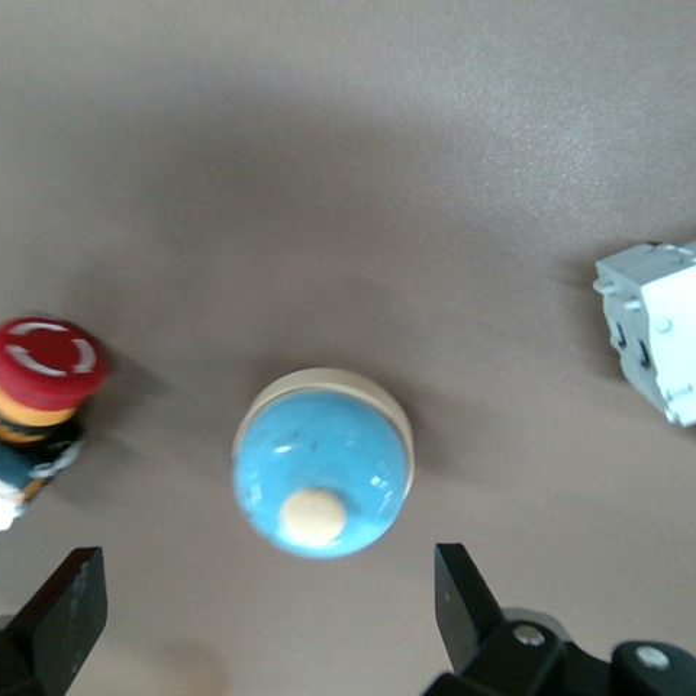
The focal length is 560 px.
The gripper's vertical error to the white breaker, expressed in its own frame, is 7 centimeters up.
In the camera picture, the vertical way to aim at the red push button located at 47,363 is up.
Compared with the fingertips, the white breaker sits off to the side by 11 centimeters right.
